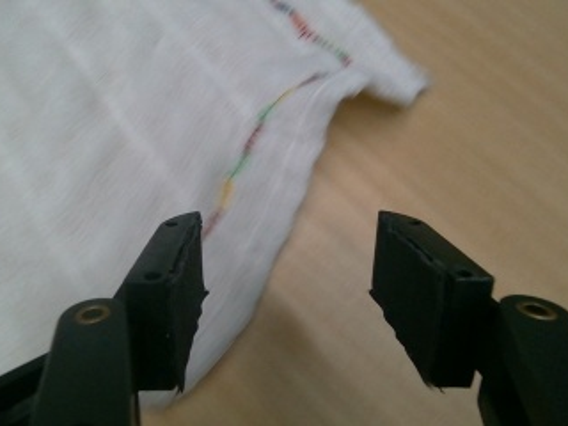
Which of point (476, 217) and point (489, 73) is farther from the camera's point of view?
point (489, 73)

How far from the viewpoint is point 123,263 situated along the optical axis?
0.129 metres

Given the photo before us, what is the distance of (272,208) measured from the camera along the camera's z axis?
150 mm

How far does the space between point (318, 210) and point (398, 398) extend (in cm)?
7.2

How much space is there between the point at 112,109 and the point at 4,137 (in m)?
0.041

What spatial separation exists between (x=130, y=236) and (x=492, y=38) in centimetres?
21.7

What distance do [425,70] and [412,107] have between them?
27 mm

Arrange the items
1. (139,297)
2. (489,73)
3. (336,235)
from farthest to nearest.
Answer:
(489,73) > (336,235) > (139,297)

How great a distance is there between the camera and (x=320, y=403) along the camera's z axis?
12.6cm

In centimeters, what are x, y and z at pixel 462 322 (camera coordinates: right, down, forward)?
(3.2, 2.0, 7.2)

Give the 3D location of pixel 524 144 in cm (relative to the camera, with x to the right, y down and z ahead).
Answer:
(11.5, -3.3, 19.3)

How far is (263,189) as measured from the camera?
0.499 ft

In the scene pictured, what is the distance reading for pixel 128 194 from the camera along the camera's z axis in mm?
139

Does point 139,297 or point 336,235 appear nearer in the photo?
point 139,297

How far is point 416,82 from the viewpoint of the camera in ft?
0.635

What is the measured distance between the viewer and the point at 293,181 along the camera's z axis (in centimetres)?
15.6

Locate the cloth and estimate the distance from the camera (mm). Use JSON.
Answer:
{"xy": [41, 151], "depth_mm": 138}

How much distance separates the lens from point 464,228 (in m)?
0.166
